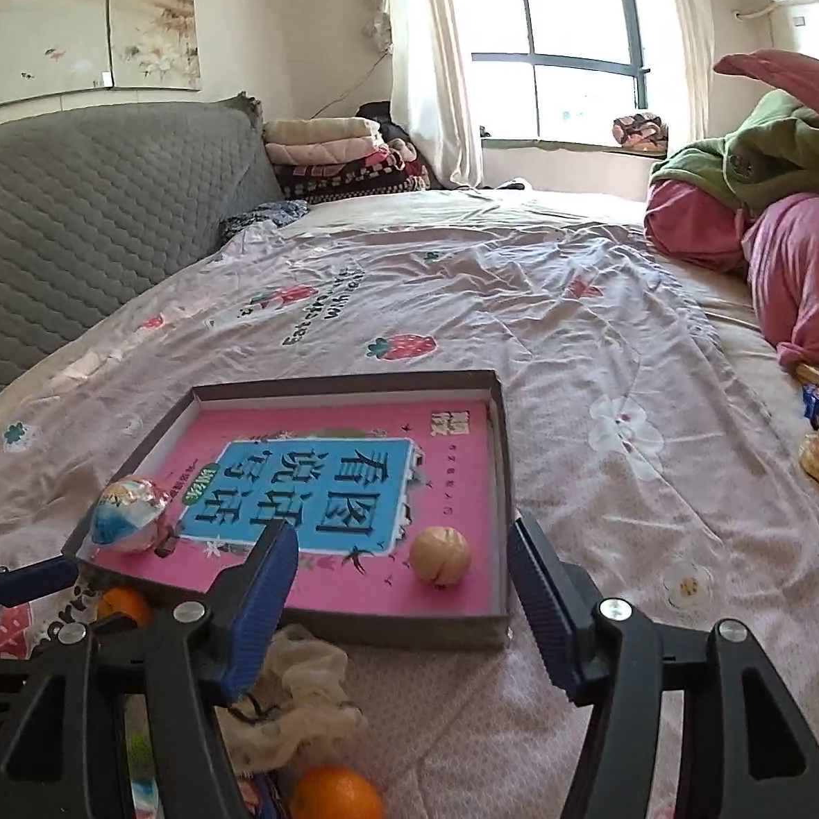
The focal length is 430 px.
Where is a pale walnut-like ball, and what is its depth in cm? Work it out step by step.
Pixel: (441, 553)
Edges: (412, 542), (468, 570)
Size in pixels = sqrt((468 - 412)^2 + (570 - 542)^2) = 63 px
Actual size ≈ 3.3 cm
Distance from the camera = focal length * actual size / size in pixels = 430 * 3.3 / 63 = 22.5 cm
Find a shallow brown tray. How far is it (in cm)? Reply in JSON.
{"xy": [503, 445], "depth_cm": 28.2}
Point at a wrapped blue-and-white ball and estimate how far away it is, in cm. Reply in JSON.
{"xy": [128, 513], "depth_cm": 23.8}
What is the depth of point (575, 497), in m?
0.263
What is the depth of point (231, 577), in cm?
8.7
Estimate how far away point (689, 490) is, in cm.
25.3
